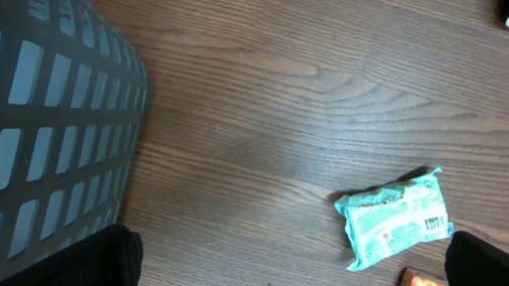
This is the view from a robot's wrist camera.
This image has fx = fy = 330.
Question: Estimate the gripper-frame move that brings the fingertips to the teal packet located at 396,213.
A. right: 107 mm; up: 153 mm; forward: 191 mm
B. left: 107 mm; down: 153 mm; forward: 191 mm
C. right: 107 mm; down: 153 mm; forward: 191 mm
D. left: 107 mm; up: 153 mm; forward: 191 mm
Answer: C. right: 107 mm; down: 153 mm; forward: 191 mm

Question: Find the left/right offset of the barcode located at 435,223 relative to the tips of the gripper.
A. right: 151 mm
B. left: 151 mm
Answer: A. right: 151 mm

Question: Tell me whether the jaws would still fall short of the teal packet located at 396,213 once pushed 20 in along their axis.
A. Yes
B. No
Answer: B. No

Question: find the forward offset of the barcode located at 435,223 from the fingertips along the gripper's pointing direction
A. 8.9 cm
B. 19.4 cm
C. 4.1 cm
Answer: B. 19.4 cm

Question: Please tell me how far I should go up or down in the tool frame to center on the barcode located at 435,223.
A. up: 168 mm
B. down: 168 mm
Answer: B. down: 168 mm

